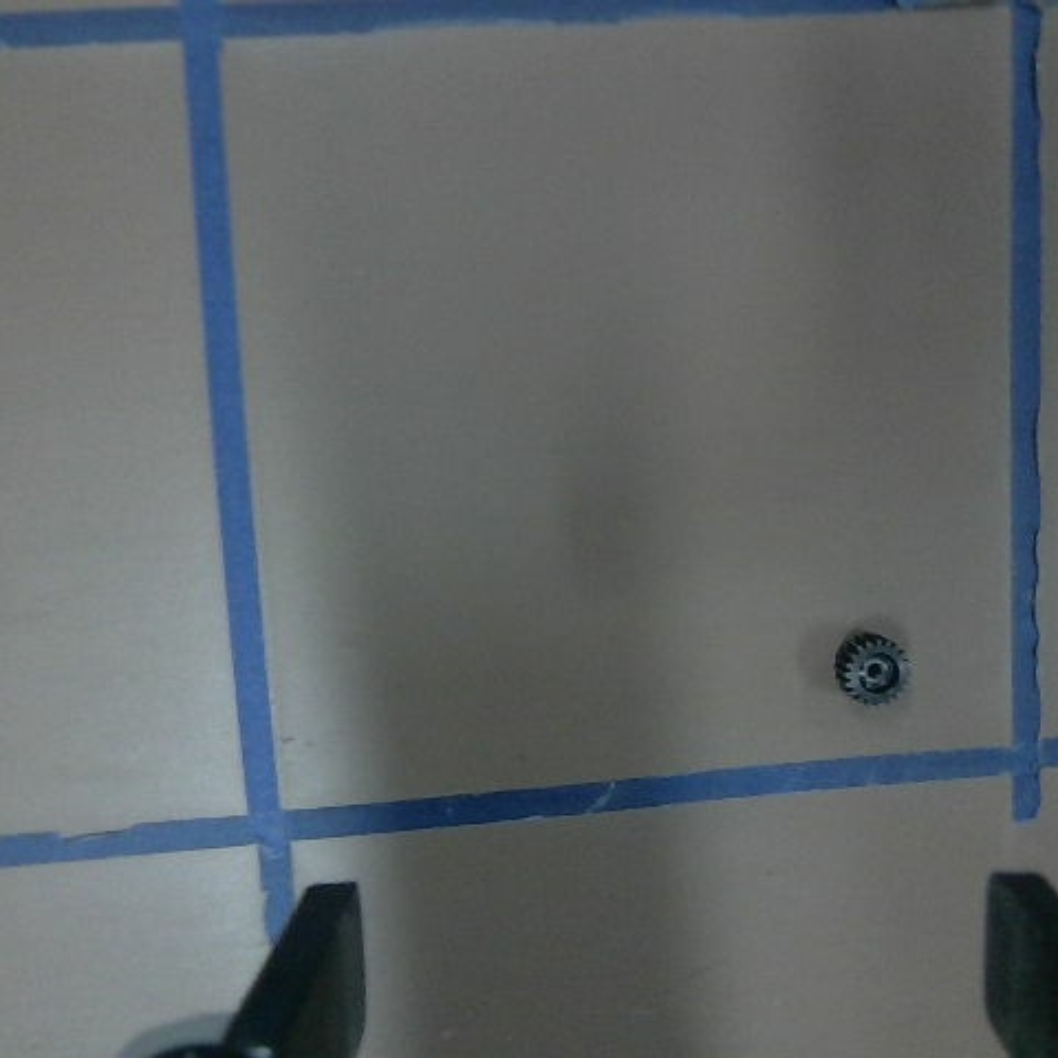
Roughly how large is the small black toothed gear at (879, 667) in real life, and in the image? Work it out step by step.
Physical span ≈ 2.4 cm
Endpoints: (836, 667), (909, 667)
Span in the image = 909 - 836 = 73 px
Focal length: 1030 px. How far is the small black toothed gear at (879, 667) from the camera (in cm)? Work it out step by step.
Depth = focal length × physical span / span in the image = 1030 × 2.4 / 73 = 33.9 cm
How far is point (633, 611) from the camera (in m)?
0.333
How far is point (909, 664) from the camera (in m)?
0.341
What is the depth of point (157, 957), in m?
0.337
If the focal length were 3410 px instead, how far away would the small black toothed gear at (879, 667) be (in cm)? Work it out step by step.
Depth = focal length × physical span / span in the image = 3410 × 2.4 / 73 = 112.1 cm
